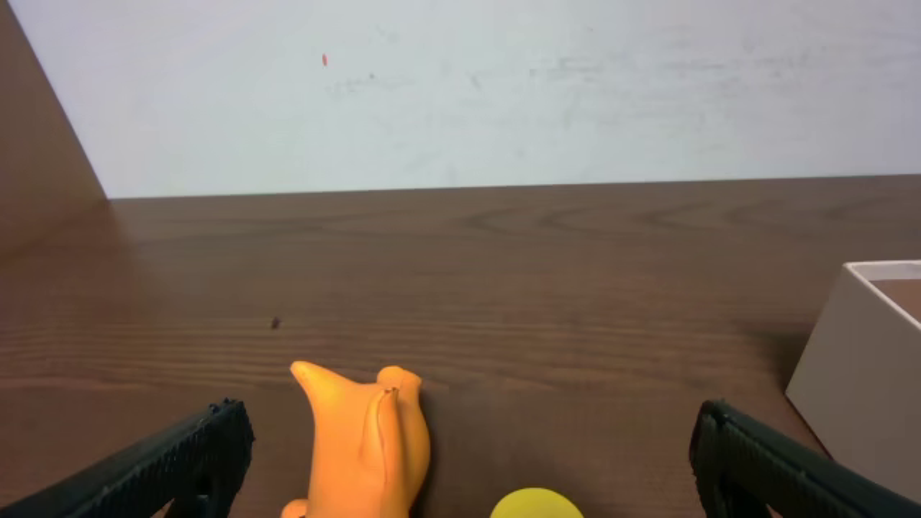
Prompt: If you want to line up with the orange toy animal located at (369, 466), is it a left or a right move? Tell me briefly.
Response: Measured against the claw, the orange toy animal located at (369, 466) lies left.

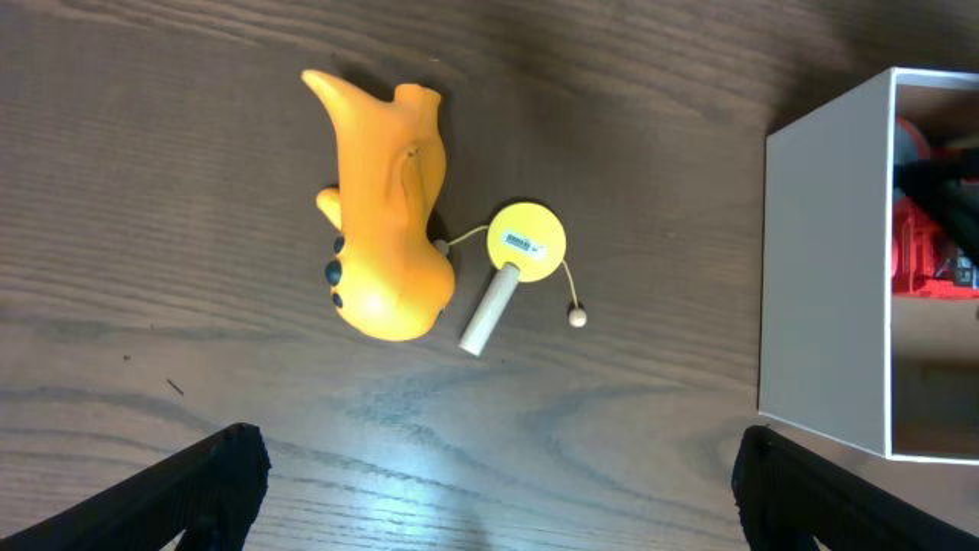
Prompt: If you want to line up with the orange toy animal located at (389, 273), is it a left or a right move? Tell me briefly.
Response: Measured against the claw, the orange toy animal located at (389, 273) lies left.

